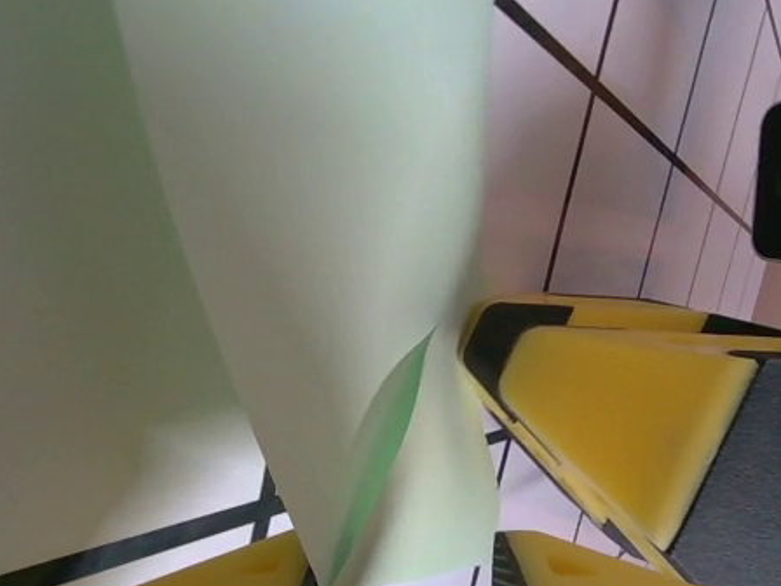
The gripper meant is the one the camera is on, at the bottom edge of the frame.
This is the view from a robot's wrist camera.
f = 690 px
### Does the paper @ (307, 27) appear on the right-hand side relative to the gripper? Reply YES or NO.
NO.

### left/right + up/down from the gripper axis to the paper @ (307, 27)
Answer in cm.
1.5 cm to the left; 6.5 cm up.

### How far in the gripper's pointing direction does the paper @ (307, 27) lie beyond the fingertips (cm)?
Approximately 3.2 cm.

